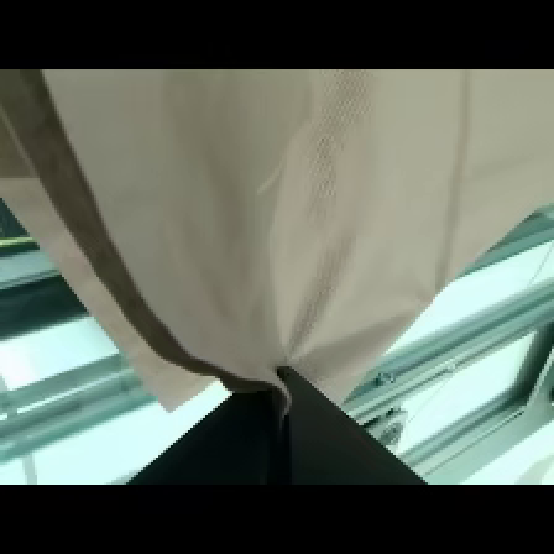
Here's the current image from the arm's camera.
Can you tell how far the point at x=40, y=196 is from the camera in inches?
7.1 inches
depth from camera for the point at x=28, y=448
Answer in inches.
9.2 inches
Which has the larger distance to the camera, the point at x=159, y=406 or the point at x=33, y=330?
the point at x=159, y=406
